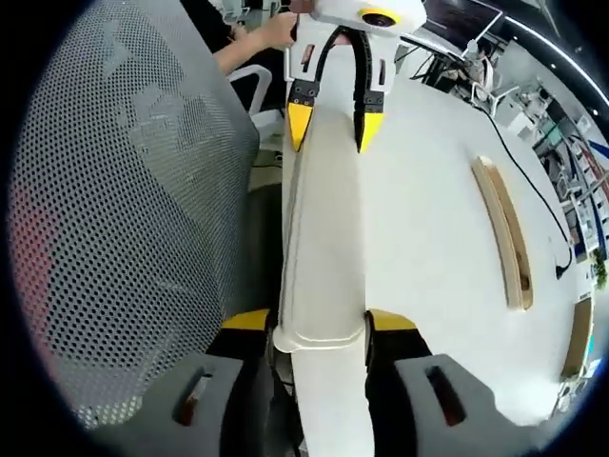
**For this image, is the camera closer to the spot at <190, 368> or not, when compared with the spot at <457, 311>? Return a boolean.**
true

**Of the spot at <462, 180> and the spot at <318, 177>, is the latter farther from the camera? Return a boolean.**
false

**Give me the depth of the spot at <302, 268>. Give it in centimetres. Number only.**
12.6

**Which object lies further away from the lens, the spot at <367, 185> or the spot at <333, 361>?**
spot at <367, 185>

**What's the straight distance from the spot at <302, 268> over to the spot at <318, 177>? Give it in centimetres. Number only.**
7.2

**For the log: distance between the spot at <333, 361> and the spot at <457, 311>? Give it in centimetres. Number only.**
12.4

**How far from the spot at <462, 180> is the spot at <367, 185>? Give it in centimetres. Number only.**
15.9

